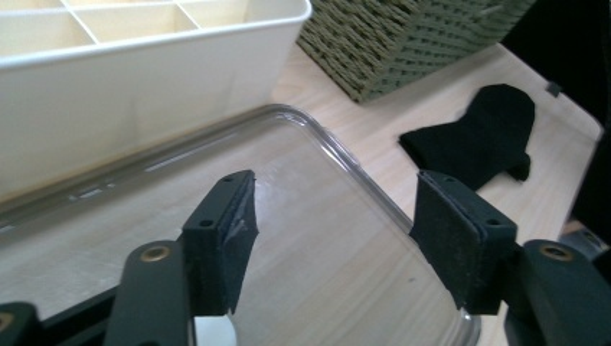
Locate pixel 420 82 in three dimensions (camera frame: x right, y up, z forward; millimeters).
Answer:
(125, 99, 341)

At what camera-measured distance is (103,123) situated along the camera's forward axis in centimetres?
14.4

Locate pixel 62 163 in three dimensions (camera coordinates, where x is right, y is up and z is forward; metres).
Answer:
(-0.116, 0.005, 0.147)

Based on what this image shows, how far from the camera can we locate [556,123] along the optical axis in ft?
1.35

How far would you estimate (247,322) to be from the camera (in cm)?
15.1

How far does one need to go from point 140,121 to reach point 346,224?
133mm

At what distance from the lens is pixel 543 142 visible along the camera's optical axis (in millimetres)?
369

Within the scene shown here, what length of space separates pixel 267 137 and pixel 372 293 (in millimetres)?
122

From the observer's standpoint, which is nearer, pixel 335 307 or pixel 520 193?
pixel 335 307

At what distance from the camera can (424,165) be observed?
0.858 feet

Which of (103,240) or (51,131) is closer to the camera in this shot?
(51,131)

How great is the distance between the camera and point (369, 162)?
0.25 m

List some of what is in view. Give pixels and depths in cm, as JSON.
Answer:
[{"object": "flat black sock", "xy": [482, 140], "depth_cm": 30.2}]

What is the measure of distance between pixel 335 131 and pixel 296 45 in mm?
106

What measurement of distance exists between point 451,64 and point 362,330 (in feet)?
1.17

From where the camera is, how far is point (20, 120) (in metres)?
0.12

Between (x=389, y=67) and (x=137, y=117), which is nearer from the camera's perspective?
(x=137, y=117)

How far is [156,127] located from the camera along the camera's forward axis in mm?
172
